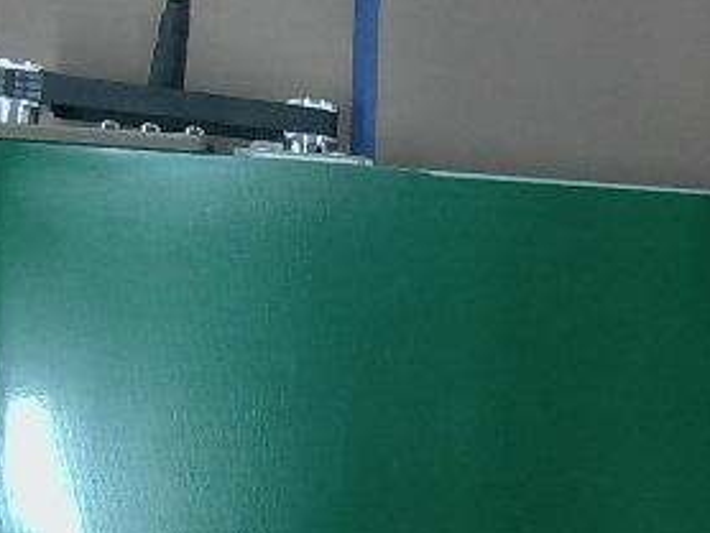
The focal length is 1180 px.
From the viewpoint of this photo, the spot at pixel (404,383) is 40 centimeters away.
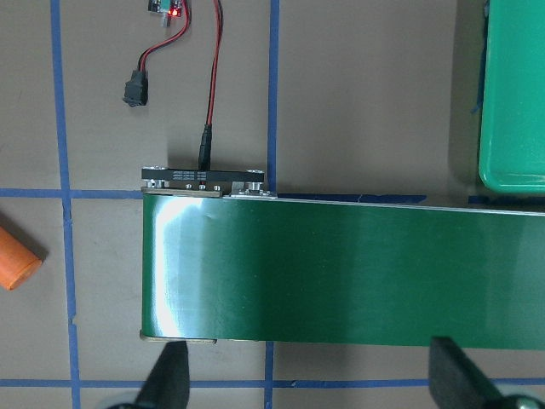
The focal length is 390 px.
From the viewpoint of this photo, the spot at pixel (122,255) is 47 centimeters away.
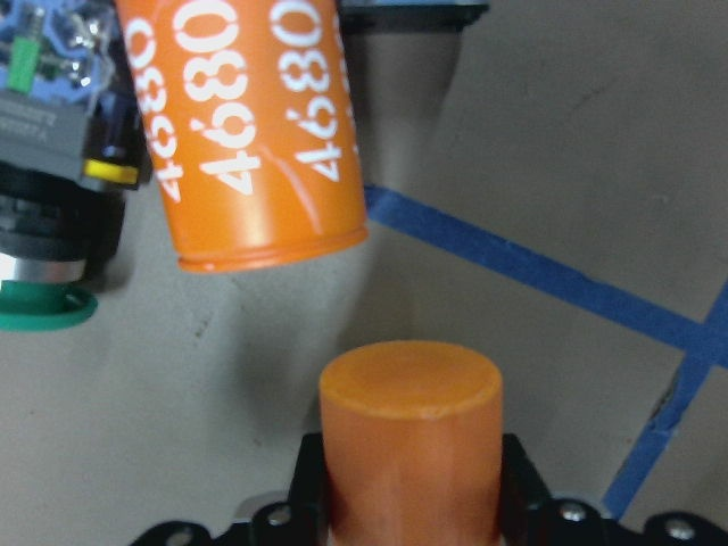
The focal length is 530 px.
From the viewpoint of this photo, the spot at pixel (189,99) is 10 centimeters away.
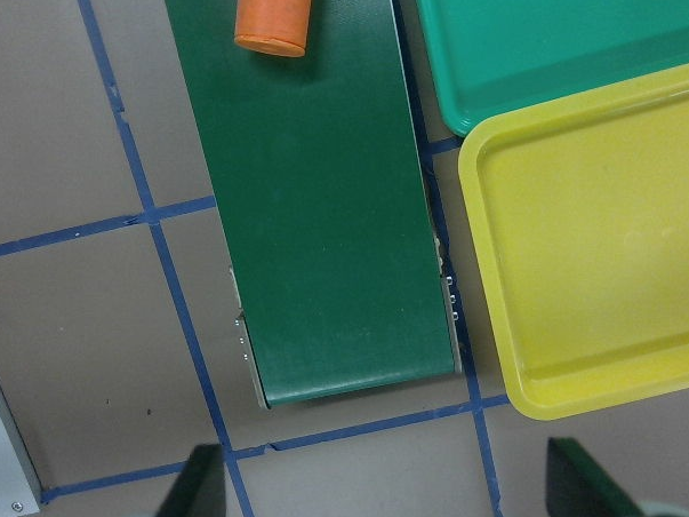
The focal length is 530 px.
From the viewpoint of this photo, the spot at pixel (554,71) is 43 centimeters away.
